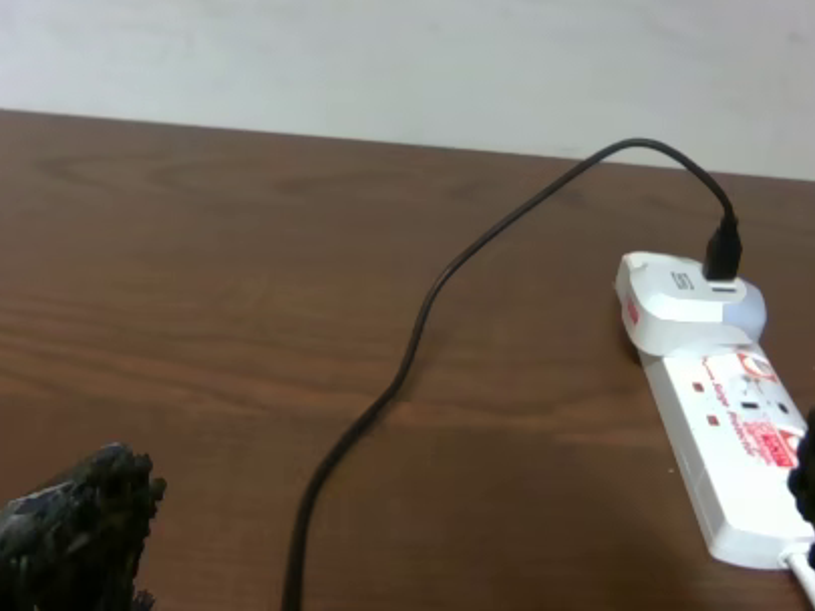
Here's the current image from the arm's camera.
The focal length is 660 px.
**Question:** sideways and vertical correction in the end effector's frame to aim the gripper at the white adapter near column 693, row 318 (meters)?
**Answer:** Right 0.123 meters, down 0.101 meters.

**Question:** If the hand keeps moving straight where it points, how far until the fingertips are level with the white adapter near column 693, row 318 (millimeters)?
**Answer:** 216 millimeters.

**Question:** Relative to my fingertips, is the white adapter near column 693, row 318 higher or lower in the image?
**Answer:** Higher.

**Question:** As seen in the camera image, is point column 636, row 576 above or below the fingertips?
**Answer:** Below.

